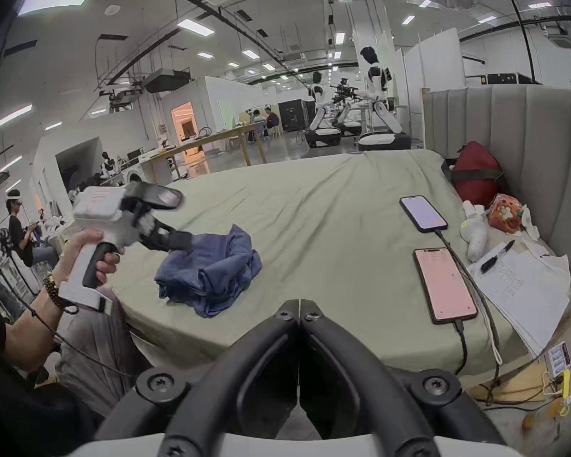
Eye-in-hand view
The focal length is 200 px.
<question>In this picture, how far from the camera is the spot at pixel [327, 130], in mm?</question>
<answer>Around 3550mm.</answer>
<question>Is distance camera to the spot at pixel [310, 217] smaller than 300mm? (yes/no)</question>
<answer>No</answer>
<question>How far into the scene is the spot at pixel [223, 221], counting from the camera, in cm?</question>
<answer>Approximately 63.1cm.</answer>
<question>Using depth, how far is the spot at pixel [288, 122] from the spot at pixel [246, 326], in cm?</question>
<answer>Close to 879.9cm.</answer>
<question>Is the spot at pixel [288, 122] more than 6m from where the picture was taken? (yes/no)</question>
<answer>Yes</answer>
